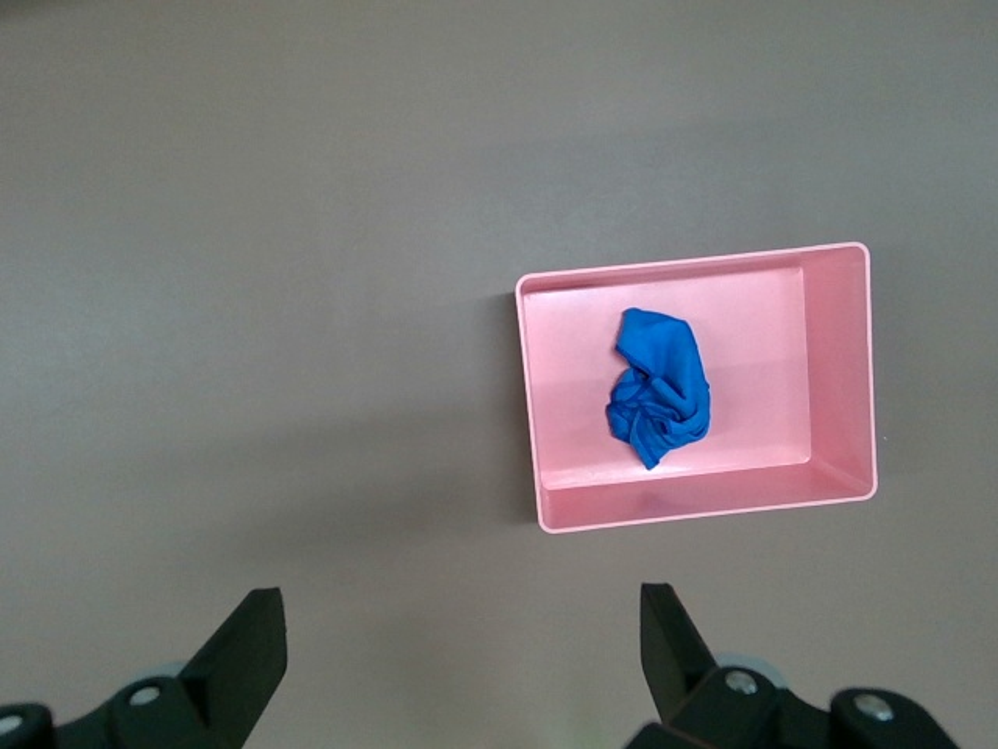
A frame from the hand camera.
Query: Range to the pink bin @ (777, 319)? Give it in cm. Answer in a sentence.
Result: The pink bin @ (777, 319) sits 63.7 centimetres from the camera.
Query: width check, the cloth @ (660, 398) vs 5.1 centimetres: is it wider
Write 1 for yes and 0 for no.
Result: 1
Query: how far away is the pink bin @ (777, 319) from the cloth @ (660, 398)
Give it in cm. Tell me briefly.
Result: Straight-line distance, the cloth @ (660, 398) to the pink bin @ (777, 319): 16.1 centimetres.
Query: At what distance from the camera does the cloth @ (660, 398) appear? Give it in cm. Answer in a sentence.
Result: From the viewpoint of this photo, the cloth @ (660, 398) is 60.4 centimetres away.
